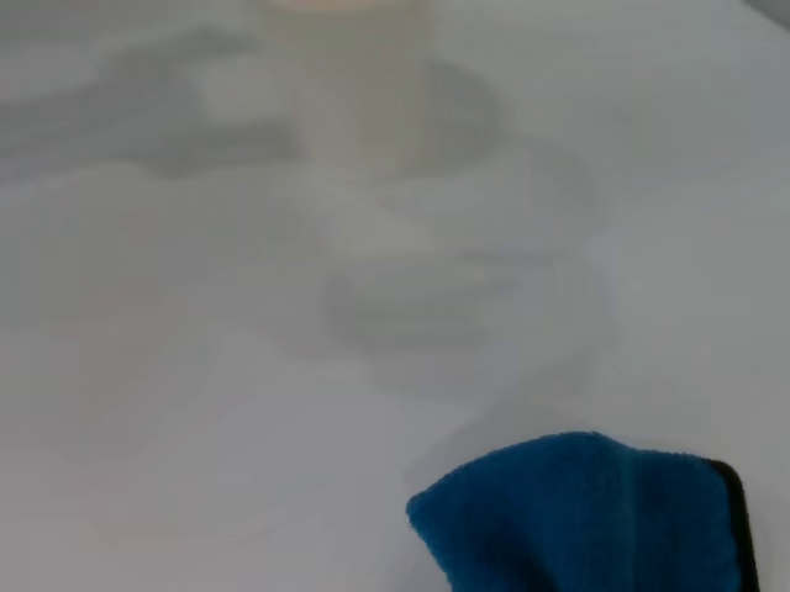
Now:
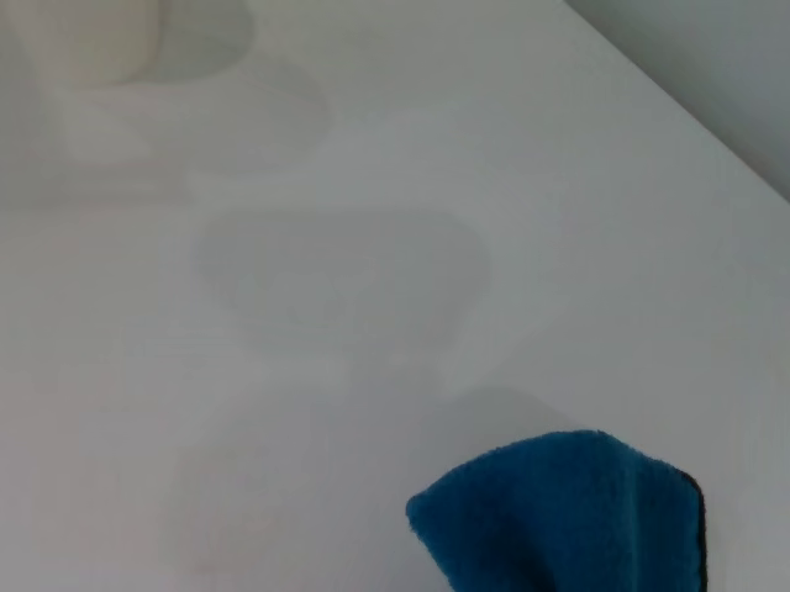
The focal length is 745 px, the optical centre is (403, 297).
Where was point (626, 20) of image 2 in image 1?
out of view
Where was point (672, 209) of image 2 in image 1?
out of view
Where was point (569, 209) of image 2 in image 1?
out of view
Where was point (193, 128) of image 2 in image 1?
[482, 229]
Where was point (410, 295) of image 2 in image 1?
[739, 408]
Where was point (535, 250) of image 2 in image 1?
out of view
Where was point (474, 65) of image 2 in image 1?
[766, 146]
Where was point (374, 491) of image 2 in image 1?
out of view
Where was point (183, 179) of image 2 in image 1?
[479, 282]
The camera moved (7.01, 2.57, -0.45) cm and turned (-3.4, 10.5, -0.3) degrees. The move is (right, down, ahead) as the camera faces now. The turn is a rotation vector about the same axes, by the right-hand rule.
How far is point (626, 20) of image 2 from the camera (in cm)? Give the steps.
Match in image 1: out of view, so can't triangulate
Depth ≈ 39.8 cm
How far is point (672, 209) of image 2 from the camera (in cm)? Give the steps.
Match in image 1: out of view, so can't triangulate
Depth ≈ 35.2 cm
